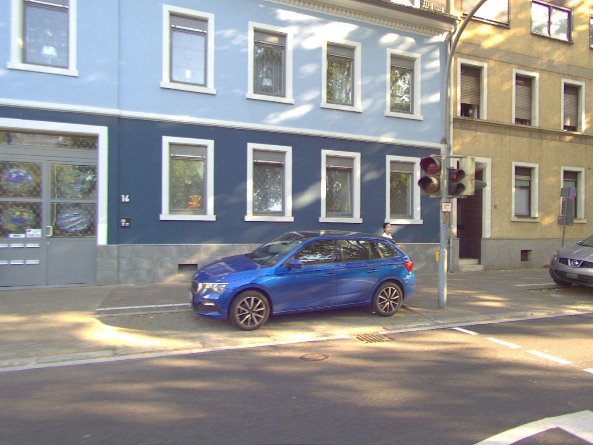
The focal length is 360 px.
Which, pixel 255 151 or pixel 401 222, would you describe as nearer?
pixel 255 151

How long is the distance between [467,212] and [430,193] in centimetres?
732

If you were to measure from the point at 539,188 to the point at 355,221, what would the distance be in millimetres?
8011

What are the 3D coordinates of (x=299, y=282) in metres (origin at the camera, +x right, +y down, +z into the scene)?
(0.05, 0.95, 6.07)

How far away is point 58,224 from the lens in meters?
8.92

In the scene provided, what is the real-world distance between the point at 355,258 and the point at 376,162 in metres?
5.78

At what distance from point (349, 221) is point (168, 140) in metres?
5.67

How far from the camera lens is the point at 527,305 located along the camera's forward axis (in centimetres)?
753

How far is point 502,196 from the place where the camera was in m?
13.4

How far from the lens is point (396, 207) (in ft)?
47.1

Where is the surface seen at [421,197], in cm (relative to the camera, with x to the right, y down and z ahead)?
(417, -79, 1221)

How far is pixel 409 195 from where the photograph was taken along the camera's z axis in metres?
12.3

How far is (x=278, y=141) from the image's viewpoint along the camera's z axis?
34.6 feet

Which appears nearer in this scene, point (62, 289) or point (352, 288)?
point (352, 288)

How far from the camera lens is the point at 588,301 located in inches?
318

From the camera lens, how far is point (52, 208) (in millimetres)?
8862

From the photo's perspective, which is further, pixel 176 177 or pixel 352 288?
pixel 176 177

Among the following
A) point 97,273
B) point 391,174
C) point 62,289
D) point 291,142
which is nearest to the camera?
point 62,289

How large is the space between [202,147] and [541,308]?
871 cm

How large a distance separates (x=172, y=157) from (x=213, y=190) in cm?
138

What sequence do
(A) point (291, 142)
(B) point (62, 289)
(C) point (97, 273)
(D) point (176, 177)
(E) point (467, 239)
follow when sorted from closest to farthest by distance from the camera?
(B) point (62, 289), (C) point (97, 273), (D) point (176, 177), (A) point (291, 142), (E) point (467, 239)

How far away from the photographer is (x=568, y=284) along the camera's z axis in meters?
10.0

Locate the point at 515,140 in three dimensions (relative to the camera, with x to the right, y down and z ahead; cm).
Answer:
(817, -293, 1364)
